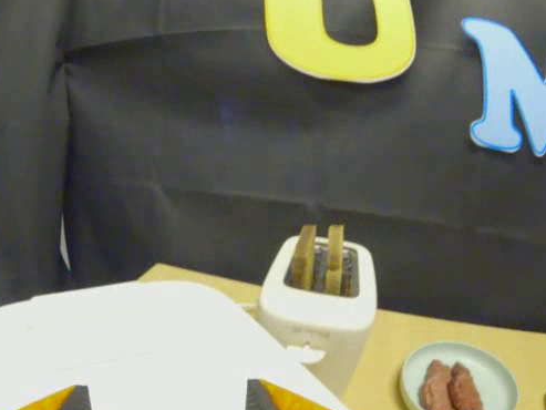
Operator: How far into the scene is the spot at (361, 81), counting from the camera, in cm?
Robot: approximately 64.0 cm
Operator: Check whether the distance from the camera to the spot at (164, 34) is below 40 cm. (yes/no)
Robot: no
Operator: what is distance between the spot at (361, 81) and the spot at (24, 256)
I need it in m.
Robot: approximately 0.885 m
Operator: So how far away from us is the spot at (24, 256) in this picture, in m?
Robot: approximately 0.698 m
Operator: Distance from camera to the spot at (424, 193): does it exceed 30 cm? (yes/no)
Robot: yes
